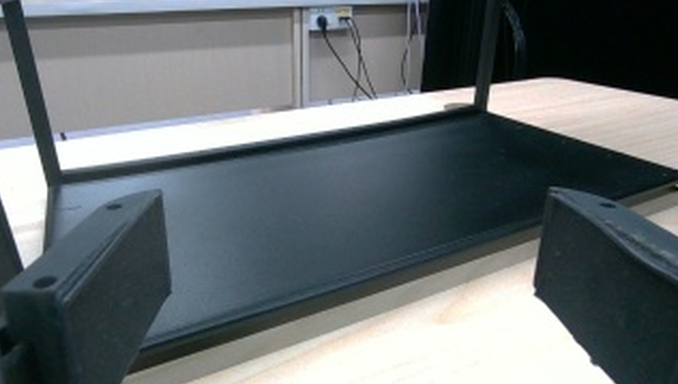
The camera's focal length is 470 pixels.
Seen from the camera, of the point at x=22, y=110 and the point at x=400, y=211 the further one is the point at x=22, y=110.
The range from the camera to the point at x=112, y=33 is 1242mm.
The distance between the lens and the point at x=267, y=26 is 1423mm.
Seen from the camera, the point at x=277, y=348 lies at a depth of 181mm.
Measured from the camera, the point at x=492, y=174 is 307mm away.
From where the picture was taken, the point at x=151, y=367 is about 167mm away.
